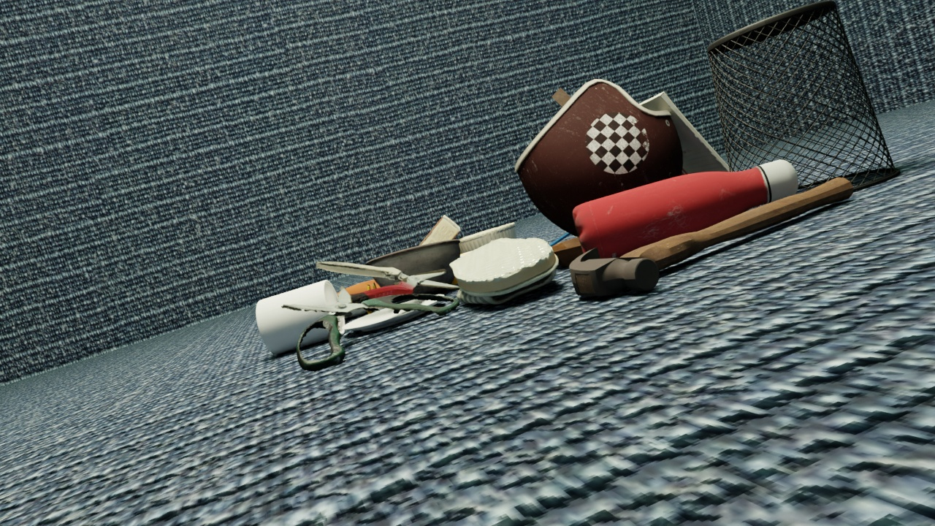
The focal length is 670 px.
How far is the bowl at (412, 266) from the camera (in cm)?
100.2
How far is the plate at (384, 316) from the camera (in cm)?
84.9
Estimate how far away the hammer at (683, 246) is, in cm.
62.9
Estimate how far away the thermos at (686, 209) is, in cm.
74.5
